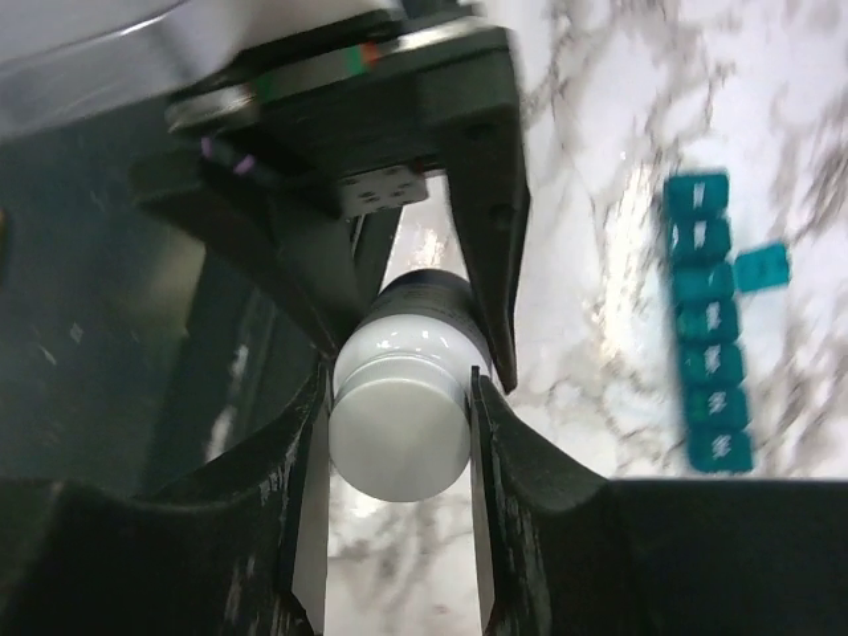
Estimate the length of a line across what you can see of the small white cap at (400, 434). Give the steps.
Real span ~ 4.0 cm
Edges: (400, 355), (400, 501)
Apparent span = 501 - 355 = 146 px
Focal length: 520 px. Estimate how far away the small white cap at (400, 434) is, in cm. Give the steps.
Depth = focal length * real span / apparent span = 520 * 4.0 / 146 = 14.2 cm
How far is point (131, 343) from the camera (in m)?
0.449
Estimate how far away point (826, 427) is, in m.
0.346
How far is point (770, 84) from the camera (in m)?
0.376
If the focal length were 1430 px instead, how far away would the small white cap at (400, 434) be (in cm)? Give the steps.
Depth = focal length * real span / apparent span = 1430 * 4.0 / 146 = 39.2 cm
